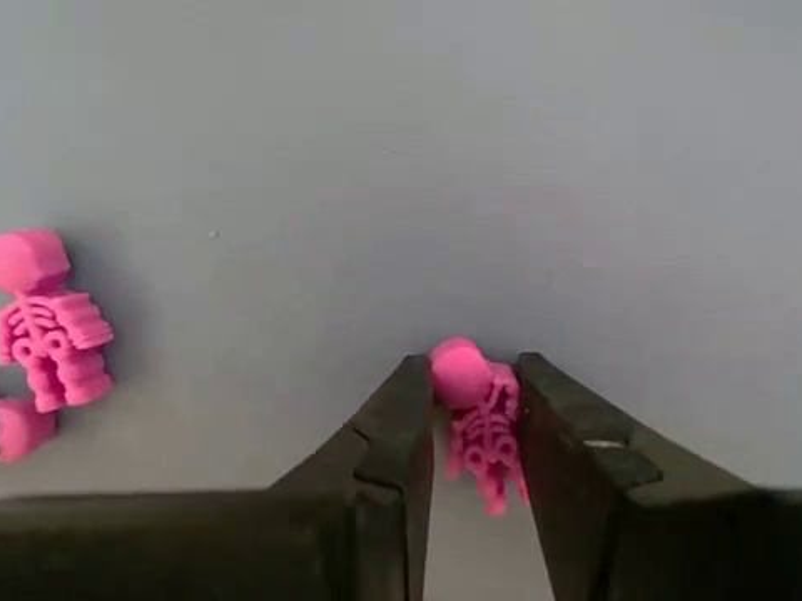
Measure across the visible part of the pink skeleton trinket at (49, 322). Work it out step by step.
Physical size ~ 3.3 cm
Endpoints: (31, 231), (66, 404)
Apparent size = sqrt((66 - 31)**2 + (404 - 231)**2) = 177 px
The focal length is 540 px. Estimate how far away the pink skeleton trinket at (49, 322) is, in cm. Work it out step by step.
Depth = focal length * physical size / apparent size = 540 * 3.3 / 177 = 10.1 cm
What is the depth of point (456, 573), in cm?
11.3
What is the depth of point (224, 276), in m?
0.106
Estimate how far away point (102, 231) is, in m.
0.105
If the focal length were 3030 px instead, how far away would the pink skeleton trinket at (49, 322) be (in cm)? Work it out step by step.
Depth = focal length * physical size / apparent size = 3030 * 3.3 / 177 = 56.5 cm
